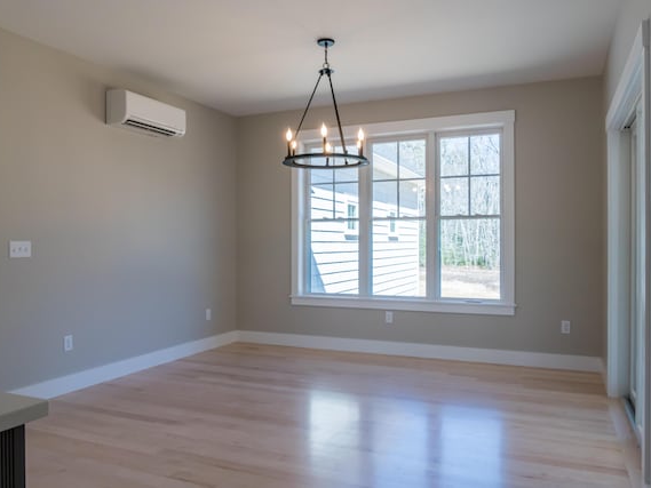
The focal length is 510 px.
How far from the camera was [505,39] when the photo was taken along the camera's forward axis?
384 cm

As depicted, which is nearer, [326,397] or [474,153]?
[326,397]

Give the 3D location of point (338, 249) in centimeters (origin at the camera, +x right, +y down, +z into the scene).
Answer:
(14, 6, 584)

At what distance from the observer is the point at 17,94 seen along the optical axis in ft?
12.3

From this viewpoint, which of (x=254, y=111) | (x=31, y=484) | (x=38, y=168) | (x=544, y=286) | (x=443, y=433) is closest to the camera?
(x=31, y=484)

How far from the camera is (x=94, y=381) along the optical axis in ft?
14.2

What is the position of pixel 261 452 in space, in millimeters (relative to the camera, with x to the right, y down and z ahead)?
(-363, 1181, 2915)

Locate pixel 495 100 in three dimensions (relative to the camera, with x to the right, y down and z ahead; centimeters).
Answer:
(167, -141, 500)

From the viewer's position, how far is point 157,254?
5040mm

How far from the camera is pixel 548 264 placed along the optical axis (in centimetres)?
482

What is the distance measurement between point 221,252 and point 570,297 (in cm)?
373

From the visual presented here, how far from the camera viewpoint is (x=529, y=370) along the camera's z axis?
470 centimetres

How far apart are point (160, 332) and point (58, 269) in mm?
1319

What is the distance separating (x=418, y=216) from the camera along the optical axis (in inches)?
213

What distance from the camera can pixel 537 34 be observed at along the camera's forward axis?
375cm

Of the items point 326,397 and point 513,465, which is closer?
point 513,465

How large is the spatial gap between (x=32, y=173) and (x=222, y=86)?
1.93 metres

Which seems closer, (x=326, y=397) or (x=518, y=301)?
(x=326, y=397)

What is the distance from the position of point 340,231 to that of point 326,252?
0.98 feet

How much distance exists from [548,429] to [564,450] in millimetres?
342

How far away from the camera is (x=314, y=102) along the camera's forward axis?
5658mm

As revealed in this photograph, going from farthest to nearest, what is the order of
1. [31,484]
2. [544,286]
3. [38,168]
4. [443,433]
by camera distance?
[544,286]
[38,168]
[443,433]
[31,484]

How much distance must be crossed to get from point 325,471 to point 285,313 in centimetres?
337
